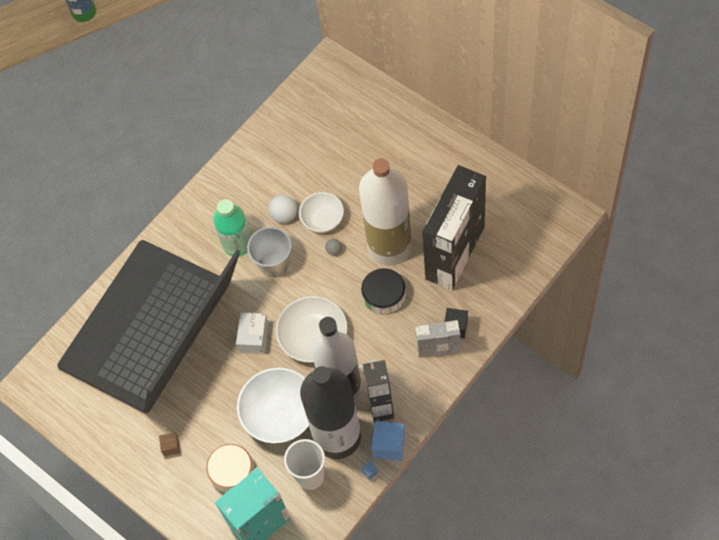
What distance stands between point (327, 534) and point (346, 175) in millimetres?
736

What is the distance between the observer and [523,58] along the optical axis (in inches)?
93.89

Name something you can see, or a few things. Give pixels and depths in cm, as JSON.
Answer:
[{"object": "bottle", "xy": [386, 214], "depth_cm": 241.0}, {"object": "laptop", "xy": [144, 325], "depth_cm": 256.8}]

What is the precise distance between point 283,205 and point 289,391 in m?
0.375

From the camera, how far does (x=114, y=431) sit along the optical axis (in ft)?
8.170

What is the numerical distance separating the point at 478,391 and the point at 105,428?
1216 mm

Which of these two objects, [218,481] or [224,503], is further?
[218,481]

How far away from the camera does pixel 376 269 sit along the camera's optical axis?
8.410 ft

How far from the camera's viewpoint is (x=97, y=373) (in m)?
2.532

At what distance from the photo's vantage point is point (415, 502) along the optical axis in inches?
130.27

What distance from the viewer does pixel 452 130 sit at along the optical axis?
2726 millimetres

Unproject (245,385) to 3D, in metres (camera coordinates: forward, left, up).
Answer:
(2.457, 0.211, -0.214)

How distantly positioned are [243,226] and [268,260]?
106 mm

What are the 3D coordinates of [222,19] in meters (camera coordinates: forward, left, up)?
(3.998, 0.413, 0.751)

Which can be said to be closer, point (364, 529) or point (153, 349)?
point (153, 349)

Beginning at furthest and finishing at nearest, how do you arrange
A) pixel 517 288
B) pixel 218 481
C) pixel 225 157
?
1. pixel 225 157
2. pixel 517 288
3. pixel 218 481

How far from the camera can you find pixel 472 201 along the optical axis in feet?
7.935

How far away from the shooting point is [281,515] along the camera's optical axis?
2342 millimetres
